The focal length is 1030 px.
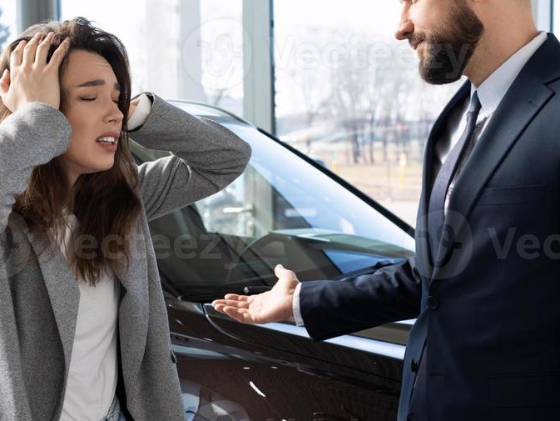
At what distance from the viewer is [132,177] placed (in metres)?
1.81

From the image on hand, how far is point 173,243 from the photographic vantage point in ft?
8.29

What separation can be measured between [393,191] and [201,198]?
3.53 m

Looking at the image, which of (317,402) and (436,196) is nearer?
(436,196)

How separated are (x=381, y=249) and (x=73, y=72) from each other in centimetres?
126

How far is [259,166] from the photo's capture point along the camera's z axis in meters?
2.90

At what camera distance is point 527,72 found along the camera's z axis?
5.08 ft

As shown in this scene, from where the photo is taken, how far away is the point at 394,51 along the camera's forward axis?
543cm

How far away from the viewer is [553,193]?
1.43 meters

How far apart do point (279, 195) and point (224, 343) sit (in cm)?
78

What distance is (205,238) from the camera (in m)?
2.60

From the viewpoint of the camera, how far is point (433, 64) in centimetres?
157

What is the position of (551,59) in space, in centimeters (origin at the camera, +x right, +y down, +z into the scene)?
(40, -22, 155)

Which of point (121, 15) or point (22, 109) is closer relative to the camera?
point (22, 109)

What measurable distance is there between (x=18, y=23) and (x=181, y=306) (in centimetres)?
473

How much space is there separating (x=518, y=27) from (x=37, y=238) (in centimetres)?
82

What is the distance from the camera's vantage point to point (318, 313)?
185 centimetres

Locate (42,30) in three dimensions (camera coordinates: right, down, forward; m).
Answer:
(-0.39, -0.29, 1.70)

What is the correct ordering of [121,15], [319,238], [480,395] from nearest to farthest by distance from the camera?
[480,395] < [319,238] < [121,15]

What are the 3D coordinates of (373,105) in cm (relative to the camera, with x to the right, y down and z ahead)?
(50, -56, 553)

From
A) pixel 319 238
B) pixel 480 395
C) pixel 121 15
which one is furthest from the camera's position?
pixel 121 15

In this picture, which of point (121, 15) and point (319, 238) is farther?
point (121, 15)

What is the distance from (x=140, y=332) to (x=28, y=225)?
26cm
